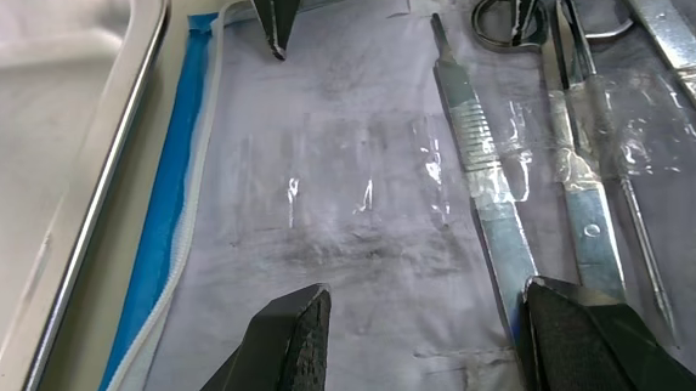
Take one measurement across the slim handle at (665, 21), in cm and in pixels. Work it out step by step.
Real size ≈ 1.1 cm
Endpoints: (648, 33), (679, 13)
Apparent size = √((679 - 648)² + (33 - 13)²) = 37 px
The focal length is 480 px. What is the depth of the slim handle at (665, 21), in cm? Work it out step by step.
Depth = focal length · real size / apparent size = 480 · 1.1 / 37 = 14.3 cm
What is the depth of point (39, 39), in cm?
19.4
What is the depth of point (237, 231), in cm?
12.6
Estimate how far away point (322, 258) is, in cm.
11.9
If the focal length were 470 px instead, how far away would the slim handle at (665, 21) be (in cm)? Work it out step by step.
Depth = focal length · real size / apparent size = 470 · 1.1 / 37 = 14.0 cm
